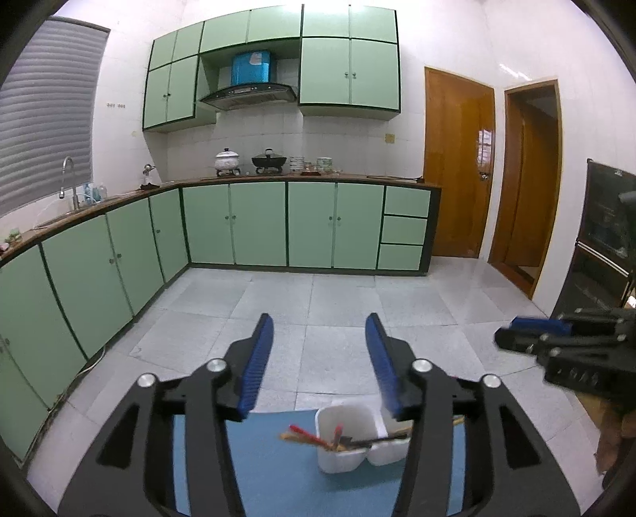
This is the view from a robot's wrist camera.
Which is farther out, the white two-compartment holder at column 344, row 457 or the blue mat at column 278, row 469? blue mat
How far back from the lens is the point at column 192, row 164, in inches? 87.2
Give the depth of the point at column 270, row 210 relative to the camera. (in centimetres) 185.6
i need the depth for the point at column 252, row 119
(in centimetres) 204.2
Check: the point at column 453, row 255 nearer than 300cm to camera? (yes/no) yes
